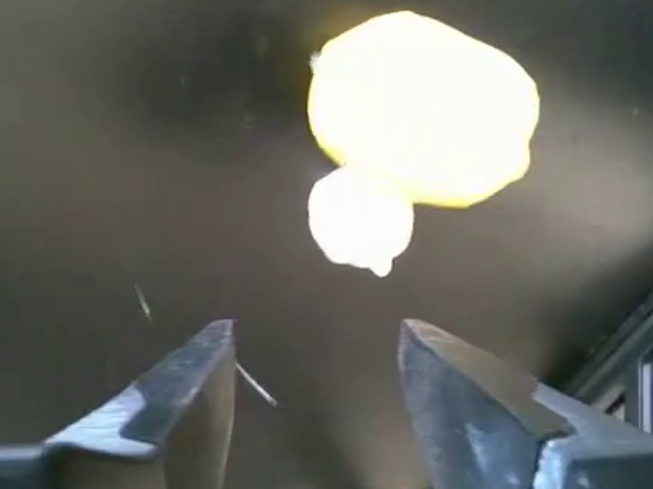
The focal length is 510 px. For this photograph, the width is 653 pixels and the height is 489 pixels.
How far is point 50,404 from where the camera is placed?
210 millimetres

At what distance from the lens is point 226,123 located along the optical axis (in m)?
0.17

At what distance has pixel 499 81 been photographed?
0.457ft

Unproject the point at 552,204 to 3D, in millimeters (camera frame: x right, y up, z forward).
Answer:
(85, 15, 201)

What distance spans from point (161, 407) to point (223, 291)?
13.4 centimetres

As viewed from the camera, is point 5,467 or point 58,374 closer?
point 5,467

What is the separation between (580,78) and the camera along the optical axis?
0.18 m

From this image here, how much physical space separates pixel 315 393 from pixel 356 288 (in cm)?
5.7

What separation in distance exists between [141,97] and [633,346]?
0.733 feet

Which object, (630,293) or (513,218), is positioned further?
(630,293)

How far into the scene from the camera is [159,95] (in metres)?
0.16

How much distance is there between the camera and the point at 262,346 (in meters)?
0.21

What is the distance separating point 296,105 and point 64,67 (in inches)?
2.93

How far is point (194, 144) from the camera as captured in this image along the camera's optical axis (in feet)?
0.56

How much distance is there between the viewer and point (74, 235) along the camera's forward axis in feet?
0.58

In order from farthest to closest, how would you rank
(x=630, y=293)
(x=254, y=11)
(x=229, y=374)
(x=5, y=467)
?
(x=630, y=293)
(x=254, y=11)
(x=229, y=374)
(x=5, y=467)

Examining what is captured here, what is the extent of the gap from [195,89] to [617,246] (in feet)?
0.57

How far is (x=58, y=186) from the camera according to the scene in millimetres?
168

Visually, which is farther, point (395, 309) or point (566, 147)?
point (395, 309)

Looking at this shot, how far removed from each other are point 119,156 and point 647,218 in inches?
7.95

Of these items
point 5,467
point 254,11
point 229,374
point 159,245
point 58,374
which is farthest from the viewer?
point 58,374

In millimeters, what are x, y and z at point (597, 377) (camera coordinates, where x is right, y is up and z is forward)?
(120, -60, 236)

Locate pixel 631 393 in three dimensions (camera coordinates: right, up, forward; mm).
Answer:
(130, -64, 227)
